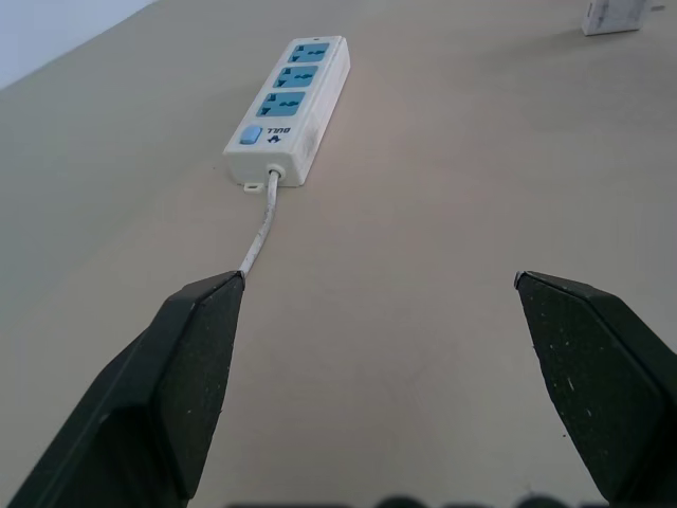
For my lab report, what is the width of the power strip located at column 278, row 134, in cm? About 5.9 cm.
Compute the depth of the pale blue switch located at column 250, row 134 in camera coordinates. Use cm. About 29.6 cm.
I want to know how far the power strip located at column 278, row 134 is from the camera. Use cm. About 29.4 cm.
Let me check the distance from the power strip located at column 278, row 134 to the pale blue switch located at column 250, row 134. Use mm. About 21 mm.
